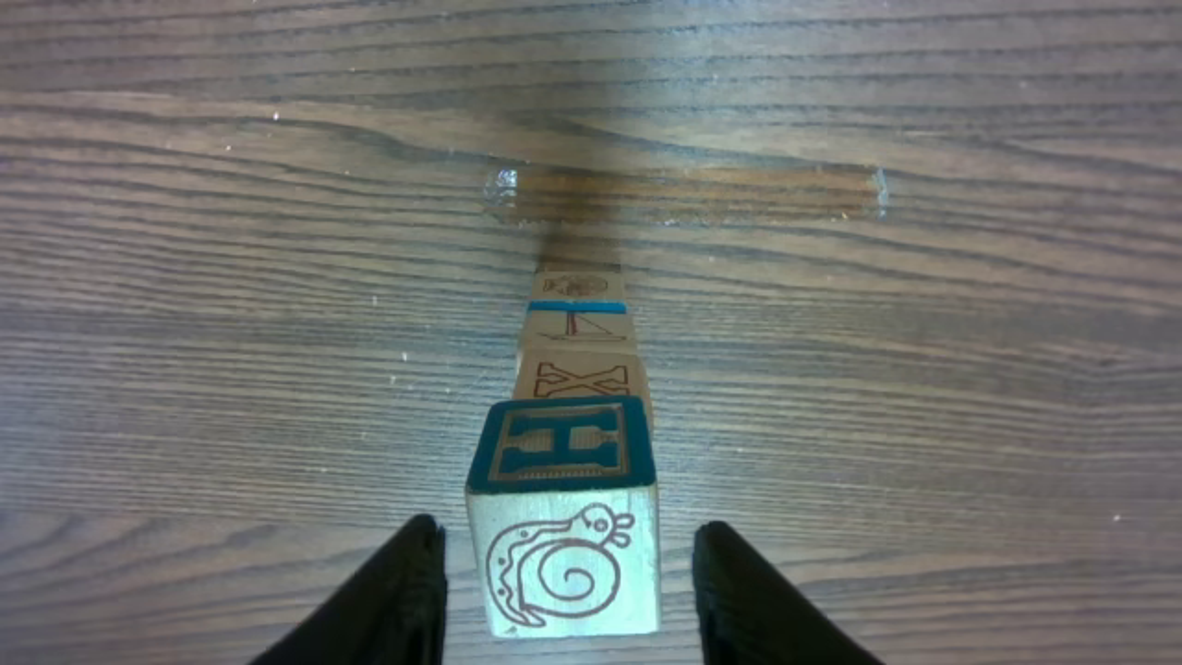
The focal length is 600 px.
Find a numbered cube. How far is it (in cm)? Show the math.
Pixel: (564, 473)
Opposite edges: (469, 521), (655, 514)
Span in pixels = √((655 − 469)² + (521 − 514)²) = 186 px
Actual span ≈ 2.9 cm
Depth = focal length × actual span ÷ span in pixels = 600 × 2.9 ÷ 186 = 9.4 cm
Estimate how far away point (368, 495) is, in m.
0.239
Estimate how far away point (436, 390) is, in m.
0.221
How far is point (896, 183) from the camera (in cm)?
19.1
